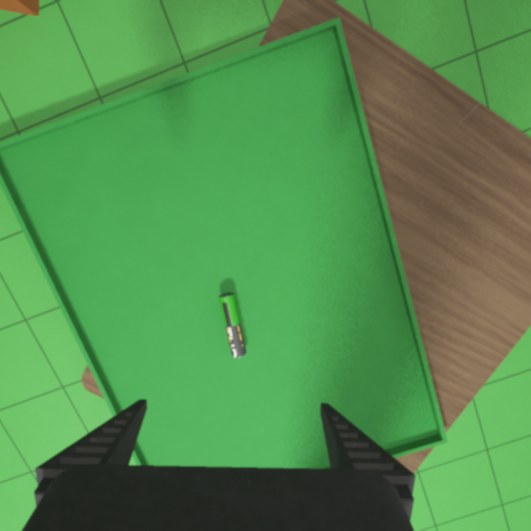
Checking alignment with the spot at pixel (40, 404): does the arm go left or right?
left
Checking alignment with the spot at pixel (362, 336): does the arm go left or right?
right
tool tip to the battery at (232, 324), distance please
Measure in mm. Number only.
96
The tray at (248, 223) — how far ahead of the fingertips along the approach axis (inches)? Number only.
4.3
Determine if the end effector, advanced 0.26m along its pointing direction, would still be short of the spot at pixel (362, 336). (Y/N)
N.
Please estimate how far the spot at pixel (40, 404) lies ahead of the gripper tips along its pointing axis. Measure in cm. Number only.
10.6
